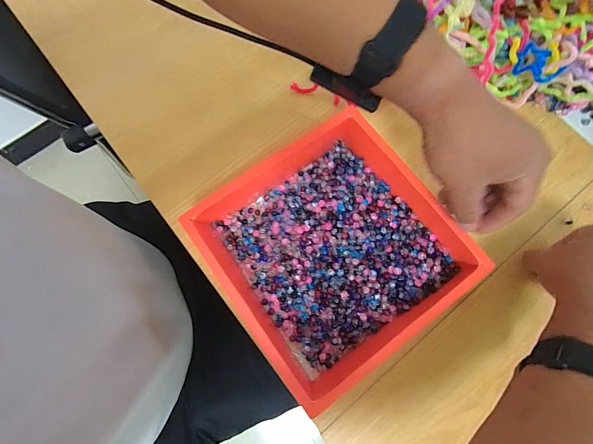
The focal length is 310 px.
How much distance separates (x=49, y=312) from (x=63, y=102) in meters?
0.42

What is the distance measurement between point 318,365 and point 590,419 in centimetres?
22.0

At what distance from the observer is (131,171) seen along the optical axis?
397 mm

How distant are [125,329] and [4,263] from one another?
12.0cm

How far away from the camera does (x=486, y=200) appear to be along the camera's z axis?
0.957 ft

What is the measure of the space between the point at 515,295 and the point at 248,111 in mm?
408

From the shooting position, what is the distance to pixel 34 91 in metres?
0.47

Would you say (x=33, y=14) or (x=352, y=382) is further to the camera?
(x=33, y=14)

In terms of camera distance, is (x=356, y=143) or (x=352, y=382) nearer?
(x=352, y=382)

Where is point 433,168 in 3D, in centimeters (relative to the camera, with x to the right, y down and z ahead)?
(11.4, -4.5, 25.6)

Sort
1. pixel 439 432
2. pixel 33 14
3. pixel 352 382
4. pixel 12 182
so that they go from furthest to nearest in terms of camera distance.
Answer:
1. pixel 33 14
2. pixel 439 432
3. pixel 352 382
4. pixel 12 182

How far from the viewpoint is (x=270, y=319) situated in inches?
13.77

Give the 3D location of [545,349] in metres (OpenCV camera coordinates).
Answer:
(0.186, 0.096, 0.231)

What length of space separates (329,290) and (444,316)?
0.14 meters

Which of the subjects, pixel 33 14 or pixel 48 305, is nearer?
pixel 48 305

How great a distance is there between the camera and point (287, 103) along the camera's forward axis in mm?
425

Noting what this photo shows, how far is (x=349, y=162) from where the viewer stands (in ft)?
1.28

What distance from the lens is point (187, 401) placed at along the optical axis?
1.374 ft

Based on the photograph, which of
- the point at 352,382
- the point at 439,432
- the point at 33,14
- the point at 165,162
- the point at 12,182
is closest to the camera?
the point at 12,182

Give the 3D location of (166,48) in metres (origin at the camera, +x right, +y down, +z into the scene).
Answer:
(-0.182, -0.244, 0.434)

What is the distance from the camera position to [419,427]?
1.084 ft

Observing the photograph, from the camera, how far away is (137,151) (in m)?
0.41

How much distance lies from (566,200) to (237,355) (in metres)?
0.48
